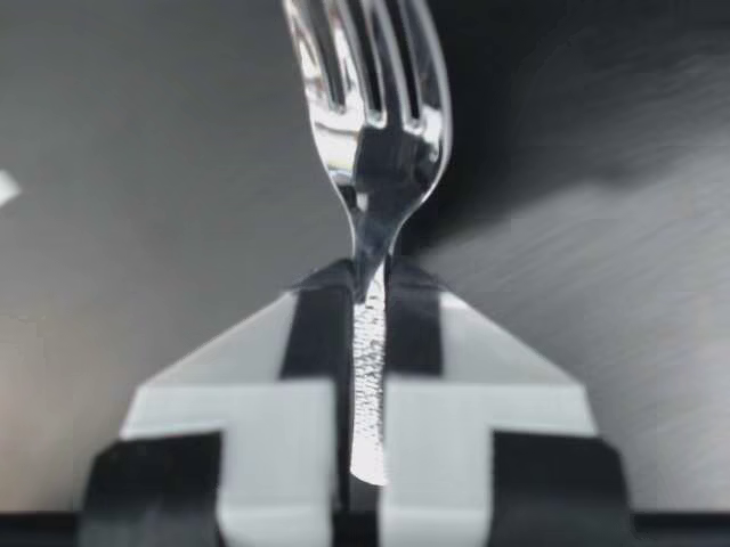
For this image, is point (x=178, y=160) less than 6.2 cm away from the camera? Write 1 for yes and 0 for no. 0
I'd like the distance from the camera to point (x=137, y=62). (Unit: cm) 13.5
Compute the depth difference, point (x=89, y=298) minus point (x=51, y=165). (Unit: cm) 3.8
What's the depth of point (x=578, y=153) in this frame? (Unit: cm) 11.8
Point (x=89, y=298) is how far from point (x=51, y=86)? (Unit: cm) 7.1
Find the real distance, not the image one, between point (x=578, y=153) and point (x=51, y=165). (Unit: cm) 11.4
